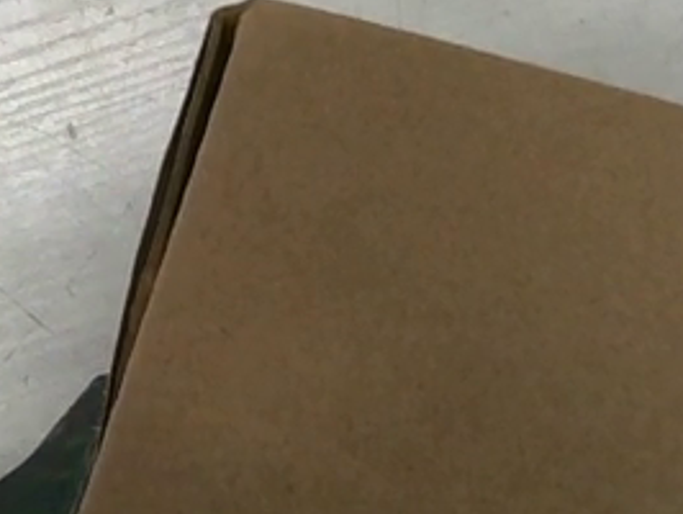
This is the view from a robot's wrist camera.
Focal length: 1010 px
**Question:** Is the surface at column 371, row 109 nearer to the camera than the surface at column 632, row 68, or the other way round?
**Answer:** surface at column 371, row 109

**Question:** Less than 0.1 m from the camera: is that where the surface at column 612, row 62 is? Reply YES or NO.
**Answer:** NO

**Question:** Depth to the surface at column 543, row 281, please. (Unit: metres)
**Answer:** 0.084

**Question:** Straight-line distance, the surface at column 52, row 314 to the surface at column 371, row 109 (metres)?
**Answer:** 0.101

